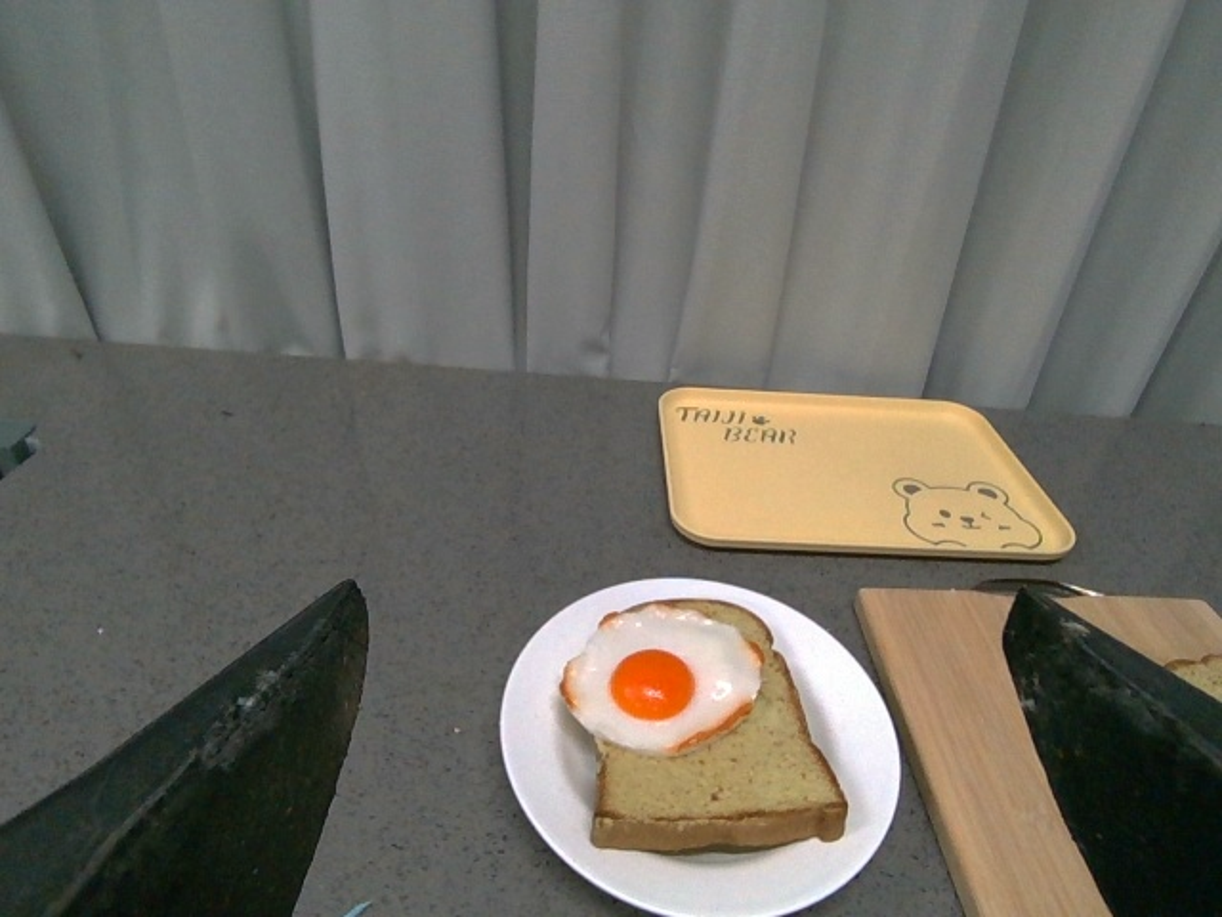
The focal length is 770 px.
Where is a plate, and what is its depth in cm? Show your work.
Position in the image: (545, 746)
Edges: (503, 747), (898, 747)
Size in pixels = 898 − 503 = 395 px
Physical size ≈ 19.5 cm
Depth = focal length × physical size / size in pixels = 770 × 19.5 / 395 = 38.0 cm
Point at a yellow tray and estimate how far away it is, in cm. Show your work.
Position in the image: (770, 469)
Edges: (666, 465), (1036, 482)
Size in pixels = √((1036 − 666)² + (482 − 465)²) = 370 px
Physical size ≈ 31.0 cm
Depth = focal length × physical size / size in pixels = 770 × 31.0 / 370 = 64.5 cm
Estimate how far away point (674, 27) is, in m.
0.590
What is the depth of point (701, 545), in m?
0.549
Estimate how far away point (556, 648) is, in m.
0.418
